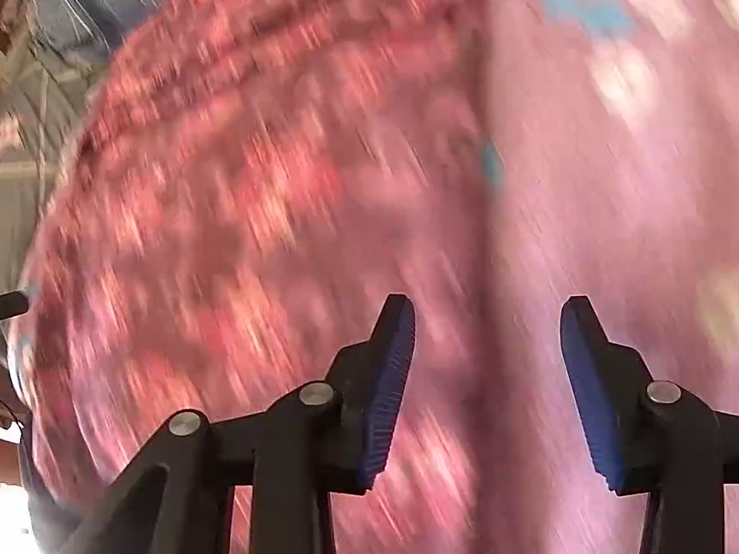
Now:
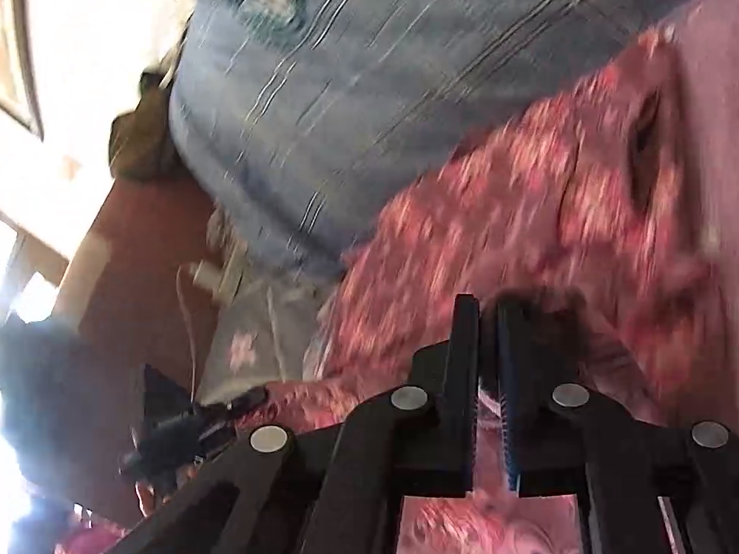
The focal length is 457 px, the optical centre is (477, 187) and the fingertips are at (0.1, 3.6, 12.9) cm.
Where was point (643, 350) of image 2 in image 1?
[405, 42]
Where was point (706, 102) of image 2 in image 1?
out of view
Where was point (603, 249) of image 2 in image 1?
out of view
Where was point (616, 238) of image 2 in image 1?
out of view
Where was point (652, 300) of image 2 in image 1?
[423, 11]
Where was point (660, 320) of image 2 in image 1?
[426, 23]
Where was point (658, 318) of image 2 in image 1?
[425, 22]
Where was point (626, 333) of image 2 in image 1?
[392, 28]
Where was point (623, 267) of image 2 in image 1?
out of view
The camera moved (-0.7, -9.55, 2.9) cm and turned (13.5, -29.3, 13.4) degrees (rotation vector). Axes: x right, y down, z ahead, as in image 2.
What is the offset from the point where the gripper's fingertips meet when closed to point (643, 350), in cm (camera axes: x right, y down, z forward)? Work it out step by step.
In image 1: (405, 42)
Lens distortion: too large to triangulate
Depth by eye ≈ 18.3 cm
Right of the camera ≈ 7.3 cm
Down from the camera ≈ 7.2 cm
From the fingertips = (right, down, depth) − fingertips = (7.3, 7.2, 18.3) − (0.1, 3.6, 12.9) = (7.2, 3.6, 5.4) cm
Between the fingers? no
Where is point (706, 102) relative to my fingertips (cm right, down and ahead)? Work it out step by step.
In image 1: out of view, so can't triangulate
Depth by eye ≈ 23.4 cm
Right of the camera ≈ 13.1 cm
Down from the camera ≈ -4.8 cm
From the fingertips = (right, down, depth) − fingertips = (13.1, -4.8, 23.4) − (0.1, 3.6, 12.9) = (13.0, -8.4, 10.5) cm
Between the fingers? no
